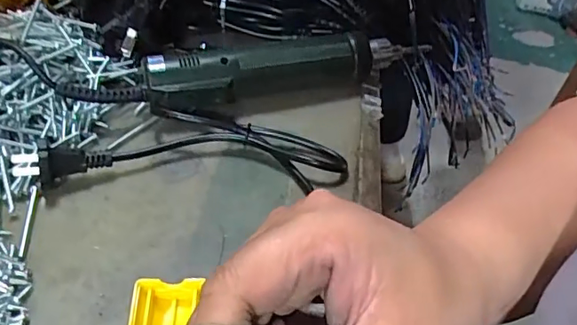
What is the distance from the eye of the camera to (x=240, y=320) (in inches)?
6.06

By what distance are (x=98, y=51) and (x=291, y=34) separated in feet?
0.59

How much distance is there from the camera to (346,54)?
43.8cm

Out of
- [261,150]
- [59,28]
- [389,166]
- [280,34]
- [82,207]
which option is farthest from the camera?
[389,166]

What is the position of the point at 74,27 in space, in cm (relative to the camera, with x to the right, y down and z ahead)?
(-17.5, -11.0, 44.3)

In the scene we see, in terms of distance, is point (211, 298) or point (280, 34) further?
point (280, 34)

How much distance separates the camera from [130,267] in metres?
0.31

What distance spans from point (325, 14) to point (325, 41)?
8.0cm

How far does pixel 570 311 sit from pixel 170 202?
0.773ft

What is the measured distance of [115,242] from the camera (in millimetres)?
324

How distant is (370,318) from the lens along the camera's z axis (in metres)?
0.17

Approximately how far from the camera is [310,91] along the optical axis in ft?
1.47

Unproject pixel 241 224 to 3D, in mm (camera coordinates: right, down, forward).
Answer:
(-29, 39, 339)

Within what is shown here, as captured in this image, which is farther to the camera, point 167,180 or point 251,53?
point 251,53

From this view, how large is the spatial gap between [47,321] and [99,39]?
0.25 meters

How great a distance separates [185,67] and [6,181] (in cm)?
14.4

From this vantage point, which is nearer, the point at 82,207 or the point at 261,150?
the point at 82,207

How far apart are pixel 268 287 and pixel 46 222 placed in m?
0.23

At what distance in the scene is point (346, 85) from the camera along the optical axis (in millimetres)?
456

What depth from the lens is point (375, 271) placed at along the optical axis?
16.9 cm

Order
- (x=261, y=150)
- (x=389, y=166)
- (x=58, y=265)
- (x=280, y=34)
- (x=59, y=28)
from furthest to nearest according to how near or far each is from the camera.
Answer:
(x=389, y=166)
(x=280, y=34)
(x=59, y=28)
(x=261, y=150)
(x=58, y=265)

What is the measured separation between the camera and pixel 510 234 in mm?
236

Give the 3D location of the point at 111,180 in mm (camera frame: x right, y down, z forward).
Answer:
(-119, 12, 364)
